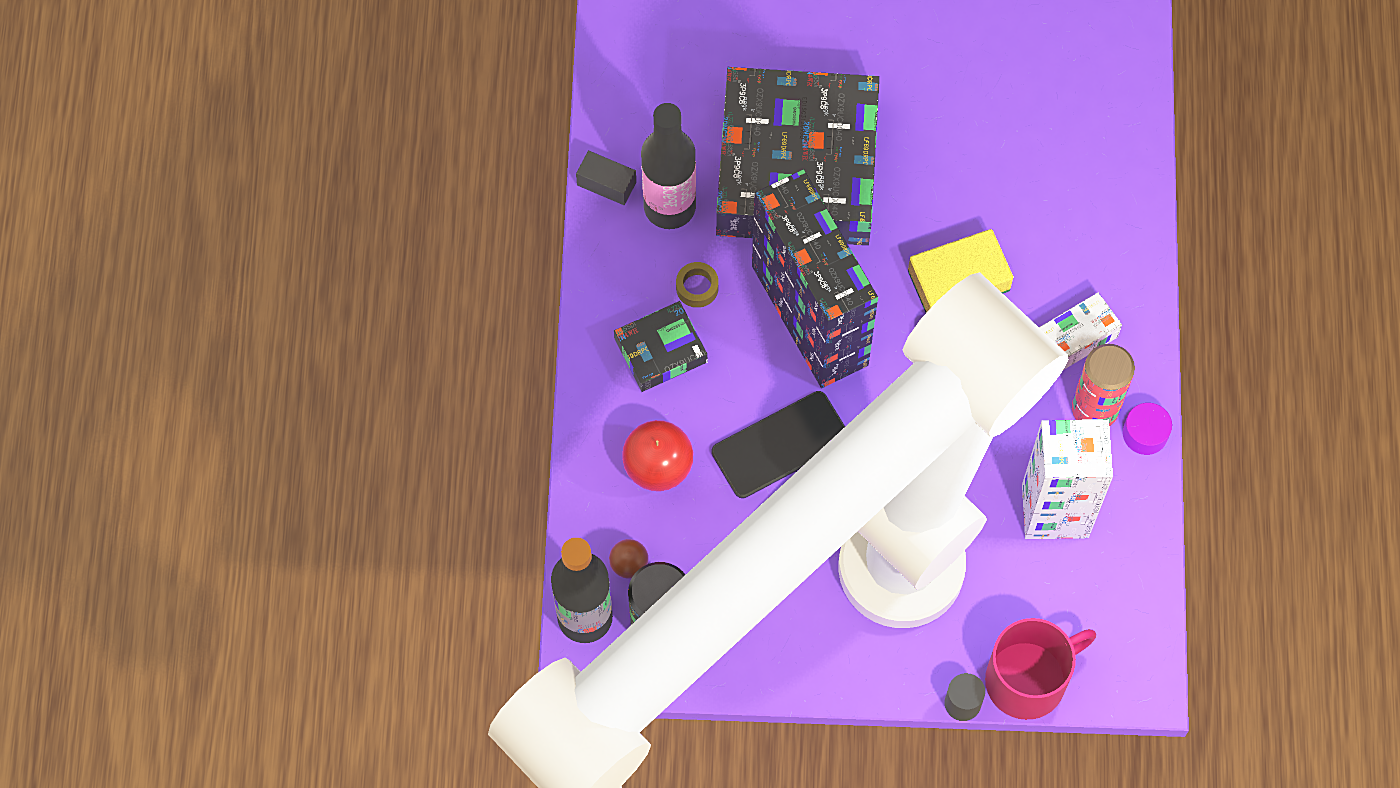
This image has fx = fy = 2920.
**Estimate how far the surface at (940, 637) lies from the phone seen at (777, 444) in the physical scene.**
0.9 feet.

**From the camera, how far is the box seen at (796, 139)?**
10.8 feet.

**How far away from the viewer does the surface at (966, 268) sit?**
10.7 feet.

